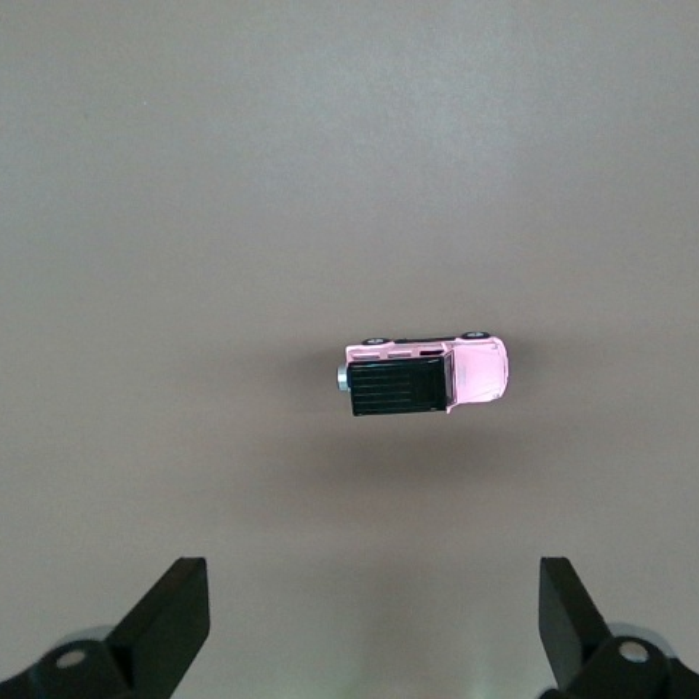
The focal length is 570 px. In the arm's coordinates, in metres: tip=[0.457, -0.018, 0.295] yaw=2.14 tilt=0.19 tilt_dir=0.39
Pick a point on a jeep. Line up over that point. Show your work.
Jeep: at (424, 374)
Spot straight below the gripper: (410, 330)
Error right in the image ~ 0.011 m
Error up in the image ~ -0.021 m
Image right, in the arm's axes = (cos(yaw), sin(yaw)) = (cos(2.14), sin(2.14)) = (-0.539, 0.842)
Image up, in the arm's axes = (-sin(yaw), cos(yaw)) = (-0.842, -0.539)
Move = error right * image right + error up * image up = 0.011 * (-0.539, 0.842) + (-0.021) * (-0.842, -0.539) = (0.012, 0.021) m
New position = tip + move = (0.457, -0.018) + (0.012, 0.021) = (0.469, 0.003) m
Length of the move = sqrt(0.012**2 + 0.021**2) = 0.024 m
Lined up before moving (within 0.02 m)? 0.024 >= 0.02, so no
